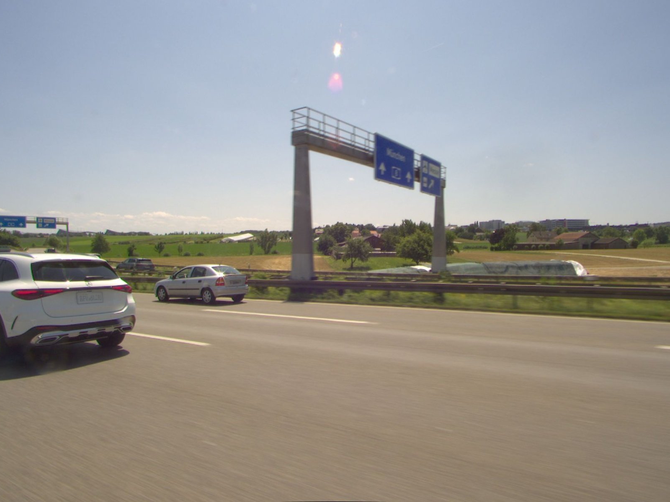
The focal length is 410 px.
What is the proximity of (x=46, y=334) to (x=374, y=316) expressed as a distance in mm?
8252

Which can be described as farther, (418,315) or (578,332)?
(418,315)

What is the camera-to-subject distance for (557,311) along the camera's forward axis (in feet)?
39.2

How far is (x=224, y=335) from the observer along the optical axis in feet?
28.3

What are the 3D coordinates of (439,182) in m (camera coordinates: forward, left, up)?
(30.95, -7.83, 4.94)

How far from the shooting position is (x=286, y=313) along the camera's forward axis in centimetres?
1239

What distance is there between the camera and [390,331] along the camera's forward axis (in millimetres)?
9047

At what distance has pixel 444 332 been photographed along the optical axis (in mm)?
8955

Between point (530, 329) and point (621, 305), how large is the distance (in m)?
4.87

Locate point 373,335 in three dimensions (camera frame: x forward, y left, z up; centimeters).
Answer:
(850, -79, -168)

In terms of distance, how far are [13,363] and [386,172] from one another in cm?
2041

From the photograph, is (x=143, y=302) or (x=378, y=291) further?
(x=378, y=291)

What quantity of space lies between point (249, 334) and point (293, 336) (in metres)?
0.98

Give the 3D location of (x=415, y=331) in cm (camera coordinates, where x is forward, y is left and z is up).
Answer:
(909, -178, -171)

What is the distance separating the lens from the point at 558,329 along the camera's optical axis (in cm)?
943

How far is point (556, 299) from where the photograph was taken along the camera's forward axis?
12.6 meters

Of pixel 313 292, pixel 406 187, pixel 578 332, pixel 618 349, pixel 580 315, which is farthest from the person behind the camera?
pixel 406 187

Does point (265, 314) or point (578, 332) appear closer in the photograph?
point (578, 332)

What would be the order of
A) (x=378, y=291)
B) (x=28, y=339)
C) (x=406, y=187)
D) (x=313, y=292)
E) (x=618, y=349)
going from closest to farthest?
(x=28, y=339) → (x=618, y=349) → (x=378, y=291) → (x=313, y=292) → (x=406, y=187)

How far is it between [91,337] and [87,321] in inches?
7.7

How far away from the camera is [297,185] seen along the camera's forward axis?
62.5ft

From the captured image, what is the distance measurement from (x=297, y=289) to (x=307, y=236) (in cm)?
270

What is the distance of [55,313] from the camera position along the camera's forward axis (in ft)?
16.7
